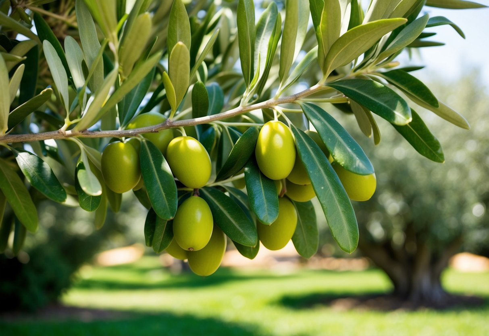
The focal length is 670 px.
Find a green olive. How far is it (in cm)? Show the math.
Position in the image: (275, 150)
Endpoints: (274, 121), (277, 179)
Size in the image = √((277 − 274)² + (179 − 121)²) = 58 px
True size ≈ 2.5 cm
Distance from the camera = focal length × true size ÷ size in the image = 670 × 2.5 ÷ 58 = 28.9 cm
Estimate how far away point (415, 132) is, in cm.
30.1
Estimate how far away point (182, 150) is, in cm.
29.3
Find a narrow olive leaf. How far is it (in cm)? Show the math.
Position in the image: (328, 192)
Endpoints: (293, 125), (354, 248)
Size in the image = √((354 − 293)² + (248 − 125)²) = 137 px
True size ≈ 5.7 cm
Distance from the camera = focal length × true size ÷ size in the image = 670 × 5.7 ÷ 137 = 27.9 cm
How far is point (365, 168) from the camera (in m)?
0.27
